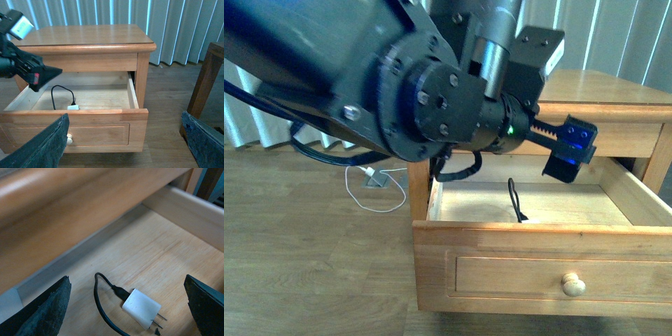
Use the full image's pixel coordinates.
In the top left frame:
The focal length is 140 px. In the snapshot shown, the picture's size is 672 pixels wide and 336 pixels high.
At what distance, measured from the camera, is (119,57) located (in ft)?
1.421

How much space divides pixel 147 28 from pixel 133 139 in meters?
1.128

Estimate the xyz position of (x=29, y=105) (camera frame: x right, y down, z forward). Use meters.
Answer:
(-0.273, 0.067, 0.458)

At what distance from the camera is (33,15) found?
1.136 meters

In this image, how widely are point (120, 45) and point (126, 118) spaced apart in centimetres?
21.8

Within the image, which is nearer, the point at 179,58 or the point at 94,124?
the point at 94,124

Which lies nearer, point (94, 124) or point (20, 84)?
point (94, 124)

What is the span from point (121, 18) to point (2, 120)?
1.108 metres

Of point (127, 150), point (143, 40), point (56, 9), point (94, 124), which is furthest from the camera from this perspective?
point (56, 9)

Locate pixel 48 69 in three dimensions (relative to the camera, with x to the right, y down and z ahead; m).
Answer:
(-0.146, -0.036, 0.315)

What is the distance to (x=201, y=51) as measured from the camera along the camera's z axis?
1.343 metres

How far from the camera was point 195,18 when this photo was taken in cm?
113.4

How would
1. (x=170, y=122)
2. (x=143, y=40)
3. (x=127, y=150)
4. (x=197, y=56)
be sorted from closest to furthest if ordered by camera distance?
(x=127, y=150) < (x=143, y=40) < (x=170, y=122) < (x=197, y=56)

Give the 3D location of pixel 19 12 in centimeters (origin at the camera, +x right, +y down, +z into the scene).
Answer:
(-16.8, -13.3, 25.0)

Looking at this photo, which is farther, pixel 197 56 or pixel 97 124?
pixel 197 56

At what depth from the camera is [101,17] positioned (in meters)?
1.155

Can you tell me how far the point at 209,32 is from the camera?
1233mm

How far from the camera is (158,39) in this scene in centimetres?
126.1

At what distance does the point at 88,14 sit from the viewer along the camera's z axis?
114.3 cm

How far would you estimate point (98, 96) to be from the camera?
526 mm

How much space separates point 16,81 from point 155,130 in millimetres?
673

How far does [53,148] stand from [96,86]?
0.507 metres

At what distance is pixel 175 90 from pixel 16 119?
3.314 ft
